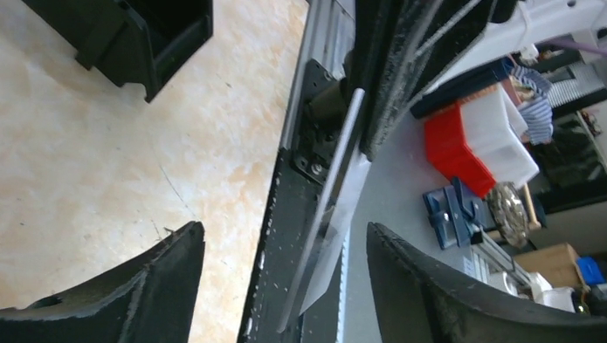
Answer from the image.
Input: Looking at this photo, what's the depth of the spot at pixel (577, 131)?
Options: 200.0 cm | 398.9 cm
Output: 398.9 cm
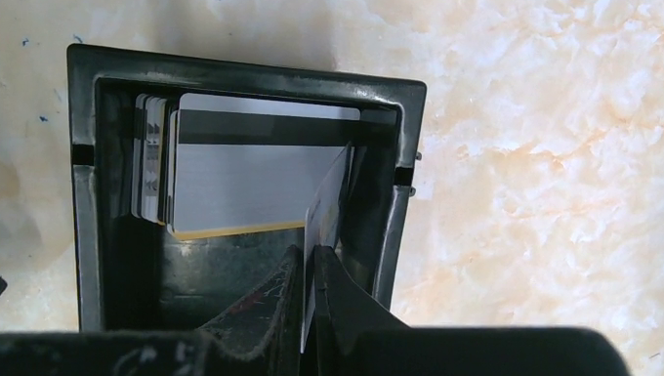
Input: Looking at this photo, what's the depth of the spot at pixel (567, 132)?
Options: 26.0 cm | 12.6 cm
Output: 26.0 cm
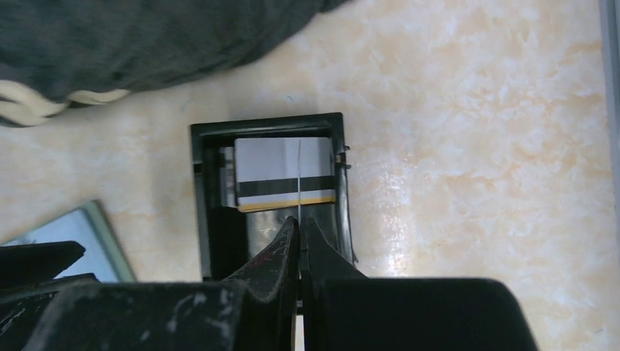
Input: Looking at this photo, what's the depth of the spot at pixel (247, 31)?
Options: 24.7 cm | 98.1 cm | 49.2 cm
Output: 24.7 cm
